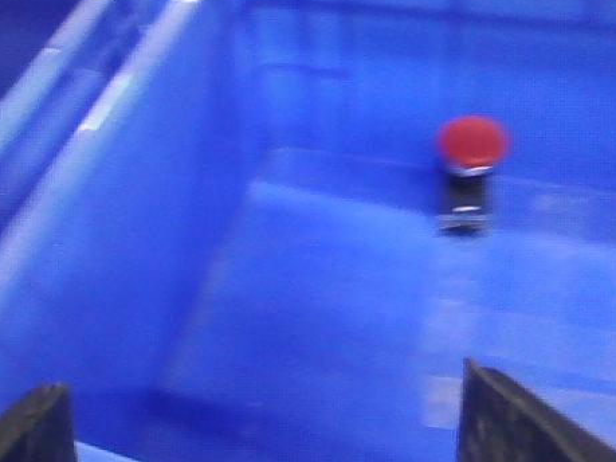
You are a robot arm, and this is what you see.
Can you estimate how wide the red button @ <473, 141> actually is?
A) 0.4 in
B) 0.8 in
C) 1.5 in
C
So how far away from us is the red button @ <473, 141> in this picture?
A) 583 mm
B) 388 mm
B
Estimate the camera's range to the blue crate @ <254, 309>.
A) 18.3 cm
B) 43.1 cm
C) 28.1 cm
B
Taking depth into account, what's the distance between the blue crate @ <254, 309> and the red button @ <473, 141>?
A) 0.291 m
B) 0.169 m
B
